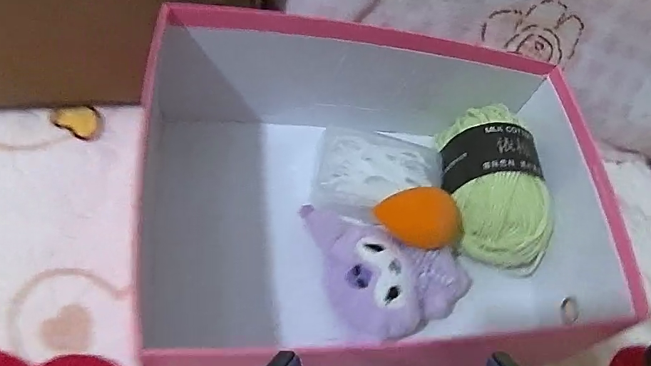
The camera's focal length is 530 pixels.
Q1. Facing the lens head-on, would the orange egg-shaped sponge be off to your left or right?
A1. Left.

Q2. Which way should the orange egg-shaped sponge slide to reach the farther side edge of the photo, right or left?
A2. Left.

